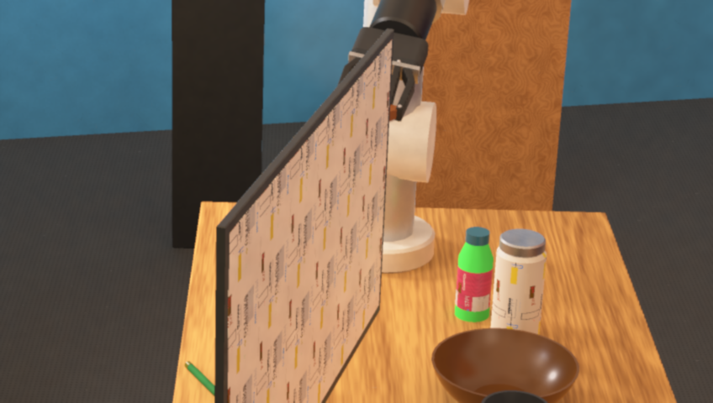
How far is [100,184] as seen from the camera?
4.953 m

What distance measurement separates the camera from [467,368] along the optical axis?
2089 millimetres

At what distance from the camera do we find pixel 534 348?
2.099 m

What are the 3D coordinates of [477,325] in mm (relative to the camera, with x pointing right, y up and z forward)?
(153, -156, 2229)

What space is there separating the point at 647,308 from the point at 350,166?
8.904 feet

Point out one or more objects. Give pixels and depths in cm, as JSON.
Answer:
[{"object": "pen", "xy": [200, 377], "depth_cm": 206.3}, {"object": "jar", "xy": [519, 280], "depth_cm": 211.7}]

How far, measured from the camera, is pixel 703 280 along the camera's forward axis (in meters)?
4.538

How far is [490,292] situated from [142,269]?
2337 mm

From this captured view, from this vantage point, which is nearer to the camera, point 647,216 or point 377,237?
point 377,237

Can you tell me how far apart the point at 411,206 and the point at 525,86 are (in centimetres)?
233.7

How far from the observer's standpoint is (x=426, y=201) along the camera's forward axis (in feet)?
15.681

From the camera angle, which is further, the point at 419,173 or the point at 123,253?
the point at 123,253

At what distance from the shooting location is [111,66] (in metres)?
5.229

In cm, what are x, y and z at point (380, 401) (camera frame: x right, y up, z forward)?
(2.8, -23.2, 204.4)

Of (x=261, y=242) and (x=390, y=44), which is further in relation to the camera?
(x=390, y=44)

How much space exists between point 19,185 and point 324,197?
3351mm

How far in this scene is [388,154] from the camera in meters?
2.301

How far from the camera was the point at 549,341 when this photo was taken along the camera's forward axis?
2.088 m
